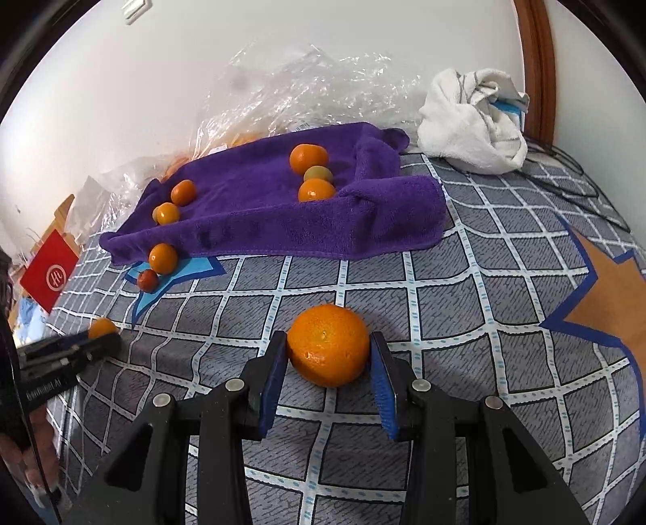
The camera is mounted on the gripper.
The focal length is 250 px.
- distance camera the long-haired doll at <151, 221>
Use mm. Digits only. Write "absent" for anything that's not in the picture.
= absent
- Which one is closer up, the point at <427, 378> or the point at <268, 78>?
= point at <427, 378>
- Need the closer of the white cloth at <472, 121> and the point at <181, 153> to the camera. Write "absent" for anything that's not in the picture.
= white cloth at <472, 121>
